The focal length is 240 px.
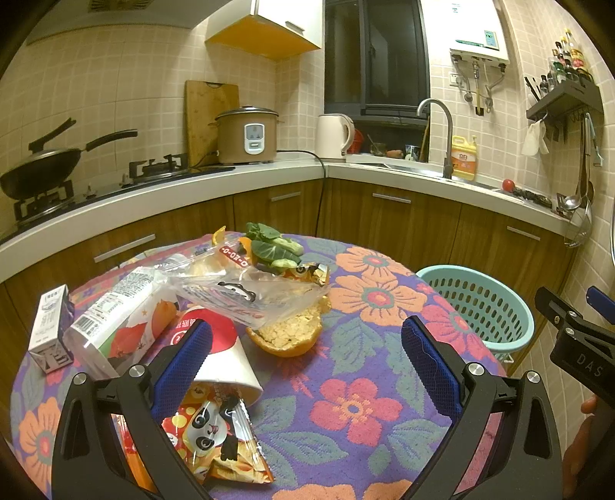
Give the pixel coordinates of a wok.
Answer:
(42, 169)

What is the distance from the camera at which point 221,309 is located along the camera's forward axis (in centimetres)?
15.0

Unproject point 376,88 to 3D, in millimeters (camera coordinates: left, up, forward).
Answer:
(-432, 1048, 1177)

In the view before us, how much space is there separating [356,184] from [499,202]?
526mm

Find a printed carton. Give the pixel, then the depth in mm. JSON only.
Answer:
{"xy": [118, 327], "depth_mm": 143}

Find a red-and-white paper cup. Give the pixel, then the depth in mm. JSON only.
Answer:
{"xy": [227, 365], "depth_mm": 137}

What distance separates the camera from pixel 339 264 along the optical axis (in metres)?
0.349

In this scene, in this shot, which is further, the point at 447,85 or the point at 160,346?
the point at 447,85

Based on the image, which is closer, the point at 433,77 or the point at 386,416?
the point at 386,416

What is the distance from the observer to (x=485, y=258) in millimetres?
644

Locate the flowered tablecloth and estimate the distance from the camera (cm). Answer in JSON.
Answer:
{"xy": [357, 415], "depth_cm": 14.4}

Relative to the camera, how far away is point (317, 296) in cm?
19.4

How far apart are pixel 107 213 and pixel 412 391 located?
51.3cm

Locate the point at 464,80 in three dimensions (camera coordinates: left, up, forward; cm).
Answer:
(-84.1, 93.5, 79.3)

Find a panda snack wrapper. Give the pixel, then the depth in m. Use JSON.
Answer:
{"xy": [215, 434], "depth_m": 0.103}

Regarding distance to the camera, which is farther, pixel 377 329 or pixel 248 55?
pixel 248 55

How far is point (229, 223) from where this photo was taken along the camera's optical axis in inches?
23.16

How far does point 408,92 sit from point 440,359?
1.526 metres

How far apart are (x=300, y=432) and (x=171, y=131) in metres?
1.148

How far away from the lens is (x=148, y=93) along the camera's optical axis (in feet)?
2.167

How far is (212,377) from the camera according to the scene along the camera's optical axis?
0.123m

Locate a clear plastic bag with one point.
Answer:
(246,292)

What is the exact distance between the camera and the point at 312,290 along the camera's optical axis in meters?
0.192
